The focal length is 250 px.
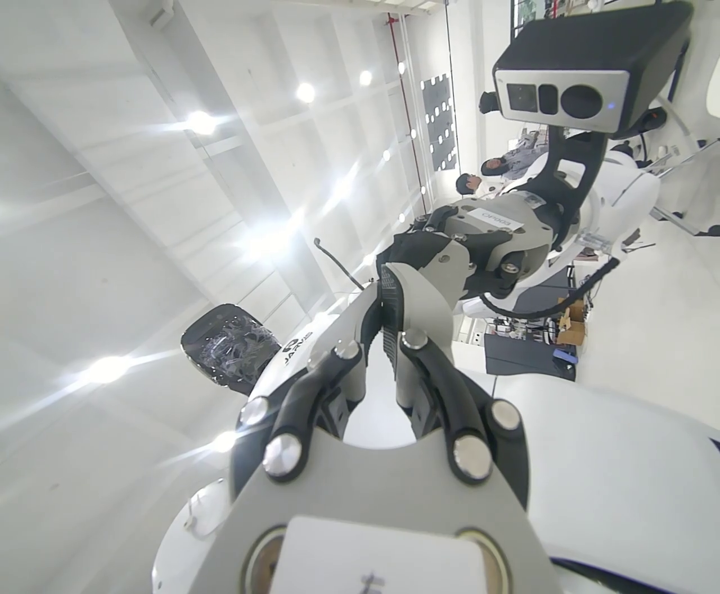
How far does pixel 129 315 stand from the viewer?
3.231 m

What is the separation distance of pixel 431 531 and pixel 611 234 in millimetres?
275

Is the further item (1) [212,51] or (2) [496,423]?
(1) [212,51]

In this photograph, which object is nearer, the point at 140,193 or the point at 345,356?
the point at 345,356

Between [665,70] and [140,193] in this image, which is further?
[140,193]

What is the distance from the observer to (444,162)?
717.8cm

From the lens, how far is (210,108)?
3.775 metres

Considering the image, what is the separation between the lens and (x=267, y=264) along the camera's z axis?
4.624m

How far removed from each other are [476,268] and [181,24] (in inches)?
202.24

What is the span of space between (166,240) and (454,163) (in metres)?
6.770

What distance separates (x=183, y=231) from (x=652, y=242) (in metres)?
5.313

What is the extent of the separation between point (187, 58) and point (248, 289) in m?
3.392

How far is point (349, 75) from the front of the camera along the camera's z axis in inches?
203.99

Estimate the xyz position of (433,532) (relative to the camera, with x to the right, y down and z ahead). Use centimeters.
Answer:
(1.0, 4.9, 4.8)

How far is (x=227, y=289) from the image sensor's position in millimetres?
4211

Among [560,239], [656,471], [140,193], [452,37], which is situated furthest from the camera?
[452,37]

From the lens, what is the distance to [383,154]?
628.3 cm

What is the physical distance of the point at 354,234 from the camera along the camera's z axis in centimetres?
595.1

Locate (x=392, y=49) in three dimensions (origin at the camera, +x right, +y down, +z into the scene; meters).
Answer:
(0.260, -5.494, 6.025)

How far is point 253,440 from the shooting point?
63 millimetres

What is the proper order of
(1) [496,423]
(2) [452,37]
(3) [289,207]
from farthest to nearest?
(2) [452,37]
(3) [289,207]
(1) [496,423]

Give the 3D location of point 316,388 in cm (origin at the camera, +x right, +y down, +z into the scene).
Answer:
(-1.9, 3.2, 7.3)

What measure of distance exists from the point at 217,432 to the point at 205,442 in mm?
188
